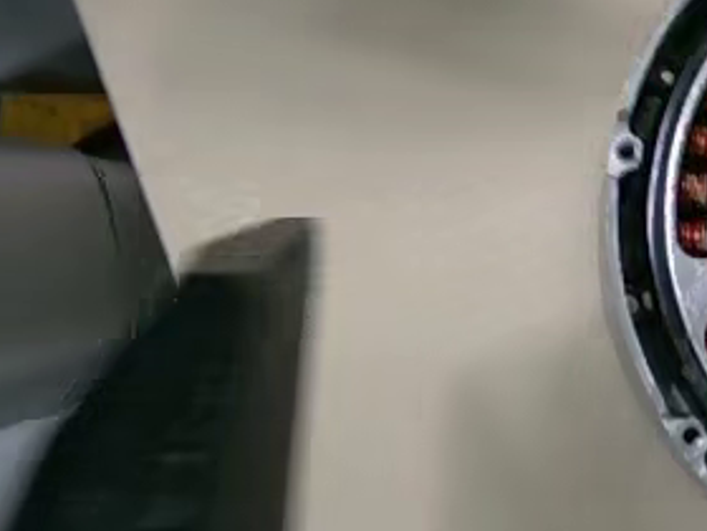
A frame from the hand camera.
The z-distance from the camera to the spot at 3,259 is 11.7 in.
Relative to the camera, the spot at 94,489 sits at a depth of 2.6 in.
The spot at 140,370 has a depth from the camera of 2.9 in.
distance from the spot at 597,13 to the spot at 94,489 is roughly 4.9 in
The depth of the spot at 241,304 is 3.1 in.
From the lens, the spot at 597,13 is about 6.3 in away.
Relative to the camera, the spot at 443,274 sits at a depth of 6.4 in.
